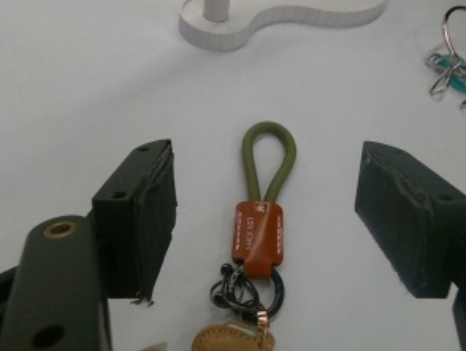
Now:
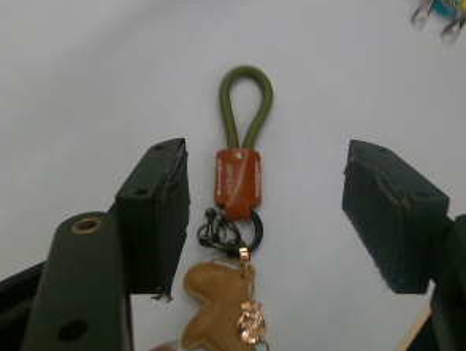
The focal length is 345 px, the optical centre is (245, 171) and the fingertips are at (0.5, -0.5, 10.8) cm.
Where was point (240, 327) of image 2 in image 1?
out of view
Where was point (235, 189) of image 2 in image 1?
[255, 244]
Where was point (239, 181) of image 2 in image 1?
[260, 235]
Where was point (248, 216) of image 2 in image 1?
[268, 275]
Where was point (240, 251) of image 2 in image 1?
[258, 315]
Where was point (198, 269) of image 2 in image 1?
[210, 332]
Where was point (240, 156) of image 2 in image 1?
[261, 209]
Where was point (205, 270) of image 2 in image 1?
[217, 335]
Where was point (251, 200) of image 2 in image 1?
[272, 258]
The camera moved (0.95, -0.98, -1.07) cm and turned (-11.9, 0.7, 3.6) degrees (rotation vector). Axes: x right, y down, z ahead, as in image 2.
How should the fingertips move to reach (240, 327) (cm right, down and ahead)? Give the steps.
Match in image 1: out of view, so can't triangulate
Depth ≈ 16.4 cm
Right of the camera = (x − centre x) × depth ÷ focal length = (240 − 245) × 16.4 ÷ 345 = -0.2 cm
Down from the camera = (y − centre y) × depth ÷ focal length = (327 − 171) × 16.4 ÷ 345 = 7.4 cm
From the fingertips = (right, down, depth) − fingertips = (-0.2, 7.4, 16.4) − (0.5, -0.5, 10.8) = (-0.7, 7.9, 5.6) cm
Between the fingers? no
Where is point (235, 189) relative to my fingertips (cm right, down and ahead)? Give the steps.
Match in image 1: (255, 244)
Lens distortion: small
With the camera's turn undone = (255, 244) rotated by (11.9, -0.7, -3.6) degrees = (253, 171)
Parallax in x = 253 − 235 = 18 px
Pixels from centre = 253 − 245 = 8 px
Depth = (focal length × move right − pixels from centre × move ahead) ÷ parallax = (345 × 0.95 − 8 × (-1.07)) ÷ 18 = (327.75 − (-8.56)) ÷ 18 = 336.31 ÷ 18 = 18.7 cm
Right of the camera = (x − centre x) × depth ÷ focal length = (235 − 245) × 18.7 ÷ 345 = -0.5 cm
Down from the camera = (y − centre y) × depth ÷ focal length = (189 − 171) × 18.7 ÷ 345 = 1.0 cm
From the fingertips = (right, down, depth) − fingertips = (-0.5, 1.0, 18.7) − (0.5, -0.5, 10.8) = (-1.0, 1.5, 7.9) cm
Between the fingers? no
